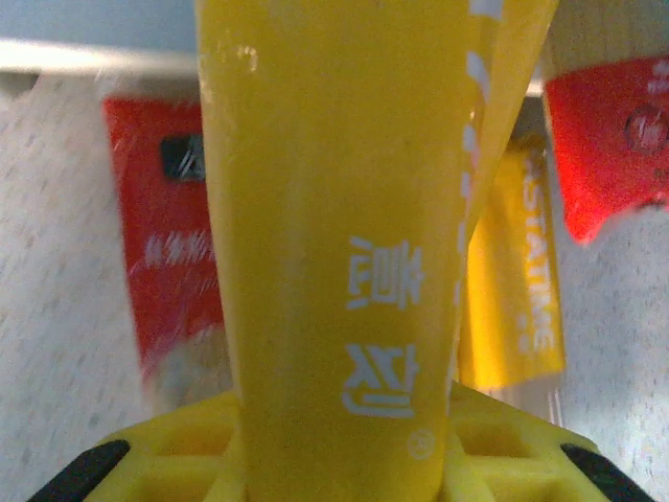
Prompt: Please compute the straight-line distance between the surface at (59, 335) and the surface at (68, 337). (Unit: centimeters)
Response: 0.4 cm

Prompt: Where along the depth axis is the surface at (555, 438), counting from the camera?
A) 1.8 cm B) 3.4 cm C) 6.4 cm
Response: C

Prompt: What distance separates the surface at (563, 374) from the camera?
A) 13.4 cm B) 28.0 cm
Response: B

Prompt: Estimate the extra distance from the camera to the surface at (636, 430) compared with the surface at (183, 464).
A) 11.2 cm B) 24.4 cm
Response: B

Prompt: Distance from camera: which is greater, the surface at (617, 384) or the surface at (59, 335)?
A) the surface at (59, 335) B) the surface at (617, 384)
Response: B

